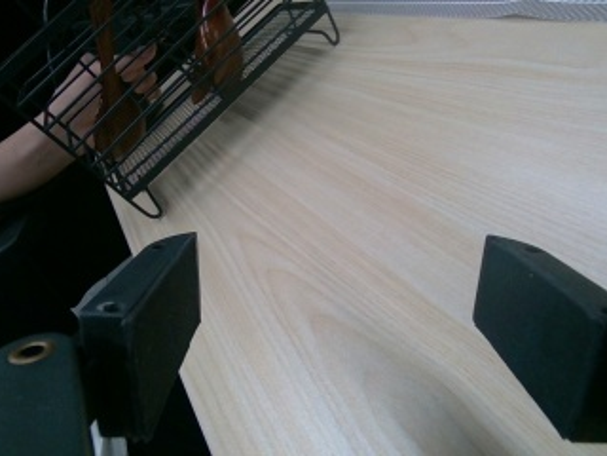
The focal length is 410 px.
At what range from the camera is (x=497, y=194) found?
0.547 ft

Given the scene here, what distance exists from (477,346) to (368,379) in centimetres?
4.0

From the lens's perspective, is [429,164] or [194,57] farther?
[194,57]

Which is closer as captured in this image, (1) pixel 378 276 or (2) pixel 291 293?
(1) pixel 378 276

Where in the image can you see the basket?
[171,86]

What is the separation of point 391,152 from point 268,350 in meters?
0.12

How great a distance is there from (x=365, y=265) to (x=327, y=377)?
0.166 feet

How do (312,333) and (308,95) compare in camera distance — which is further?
(308,95)

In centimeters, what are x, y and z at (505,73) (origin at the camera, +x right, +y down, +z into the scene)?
(10.0, -7.6, 20.4)

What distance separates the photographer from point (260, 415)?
0.543ft

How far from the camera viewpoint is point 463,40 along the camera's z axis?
0.24m

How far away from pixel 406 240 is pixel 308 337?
0.06m

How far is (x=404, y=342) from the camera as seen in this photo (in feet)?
0.50

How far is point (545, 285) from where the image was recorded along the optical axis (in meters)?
0.08

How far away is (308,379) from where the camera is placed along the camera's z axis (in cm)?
16.4

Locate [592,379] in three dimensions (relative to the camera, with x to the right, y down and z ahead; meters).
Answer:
(0.046, 0.024, 0.065)

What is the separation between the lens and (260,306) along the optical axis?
20.1cm

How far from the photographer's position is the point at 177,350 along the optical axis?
8.4 centimetres
